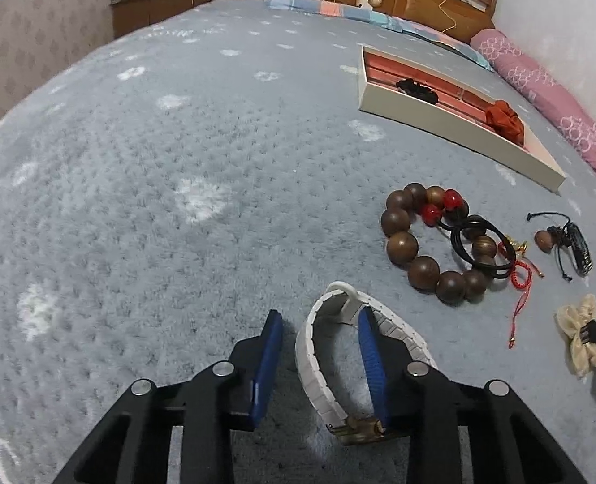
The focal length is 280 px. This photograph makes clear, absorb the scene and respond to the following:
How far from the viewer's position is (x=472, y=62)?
3.400 feet

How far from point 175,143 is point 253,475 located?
0.720 feet

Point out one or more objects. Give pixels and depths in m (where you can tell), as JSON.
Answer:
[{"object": "wooden bead bracelet", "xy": [402, 245]}, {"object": "white link watch", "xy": [315, 367], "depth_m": 0.092}, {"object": "grey-blue fluffy blanket", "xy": [139, 212], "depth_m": 0.149}]

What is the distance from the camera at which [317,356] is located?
120 mm

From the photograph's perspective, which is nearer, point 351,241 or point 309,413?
point 309,413

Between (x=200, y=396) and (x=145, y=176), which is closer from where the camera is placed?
(x=200, y=396)

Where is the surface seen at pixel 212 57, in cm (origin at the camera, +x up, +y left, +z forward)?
(29.0, 14.0, 35.0)

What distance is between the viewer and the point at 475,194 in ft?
0.72

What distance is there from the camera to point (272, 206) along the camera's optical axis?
0.558 feet

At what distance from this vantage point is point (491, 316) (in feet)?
0.47

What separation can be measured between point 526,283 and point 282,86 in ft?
1.05

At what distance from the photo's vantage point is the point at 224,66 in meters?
0.32

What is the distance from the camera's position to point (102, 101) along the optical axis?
236 millimetres

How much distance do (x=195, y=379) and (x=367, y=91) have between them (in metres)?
0.29

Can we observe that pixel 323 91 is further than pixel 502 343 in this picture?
Yes

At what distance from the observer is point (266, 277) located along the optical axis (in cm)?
14.0

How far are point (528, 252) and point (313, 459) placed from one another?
0.24 metres

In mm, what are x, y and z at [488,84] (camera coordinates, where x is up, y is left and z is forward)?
(581, -671, 701)
